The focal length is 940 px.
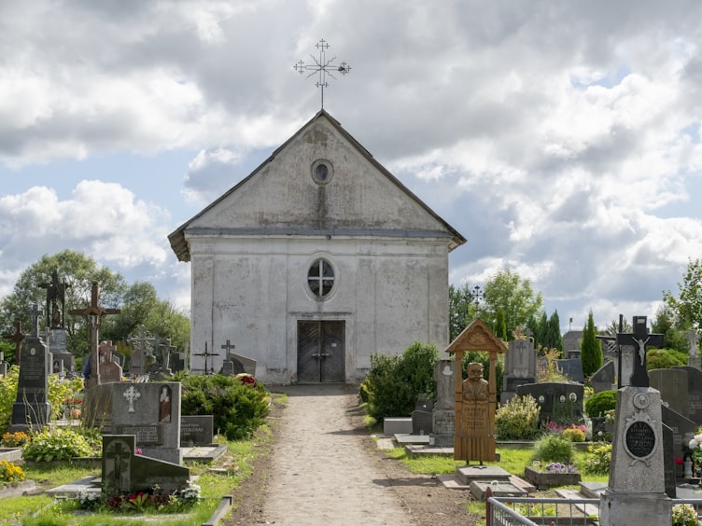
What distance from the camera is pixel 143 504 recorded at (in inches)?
468

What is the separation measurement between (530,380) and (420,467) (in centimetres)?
979

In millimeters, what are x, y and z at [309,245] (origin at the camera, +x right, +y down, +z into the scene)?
(-1586, -662, 36040)

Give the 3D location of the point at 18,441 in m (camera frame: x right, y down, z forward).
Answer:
(-6.06, 3.26, 17.41)

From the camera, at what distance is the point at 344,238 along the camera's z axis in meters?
36.1

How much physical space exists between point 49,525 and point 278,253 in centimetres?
2550

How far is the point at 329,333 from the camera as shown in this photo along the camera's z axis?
3637cm

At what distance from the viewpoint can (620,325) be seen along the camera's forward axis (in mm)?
25363

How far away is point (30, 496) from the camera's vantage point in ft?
42.9

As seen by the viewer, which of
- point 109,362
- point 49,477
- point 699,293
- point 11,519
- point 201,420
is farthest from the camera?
point 699,293

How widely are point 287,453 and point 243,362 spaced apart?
15004 mm

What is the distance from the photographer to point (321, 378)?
36.2m

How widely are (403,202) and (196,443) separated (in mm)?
20126

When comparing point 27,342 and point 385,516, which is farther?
point 27,342

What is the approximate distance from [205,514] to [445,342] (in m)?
25.1

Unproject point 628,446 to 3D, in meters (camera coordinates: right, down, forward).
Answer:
(2.76, 1.82, 9.27)

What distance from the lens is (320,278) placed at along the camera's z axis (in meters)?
36.2

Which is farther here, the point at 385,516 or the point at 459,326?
the point at 459,326

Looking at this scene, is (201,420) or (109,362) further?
(109,362)

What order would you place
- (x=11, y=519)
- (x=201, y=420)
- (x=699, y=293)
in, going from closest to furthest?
(x=11, y=519) < (x=201, y=420) < (x=699, y=293)

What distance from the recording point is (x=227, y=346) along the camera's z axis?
107ft

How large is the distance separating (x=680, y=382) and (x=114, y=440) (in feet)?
38.4

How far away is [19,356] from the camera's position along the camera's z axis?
65.3ft
